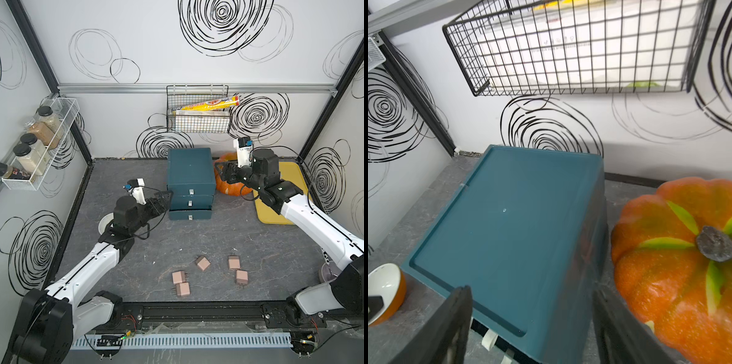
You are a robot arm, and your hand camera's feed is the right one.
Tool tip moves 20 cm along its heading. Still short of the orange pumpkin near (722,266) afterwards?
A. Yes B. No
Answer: B
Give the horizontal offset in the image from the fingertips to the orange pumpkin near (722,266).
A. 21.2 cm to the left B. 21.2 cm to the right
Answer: B
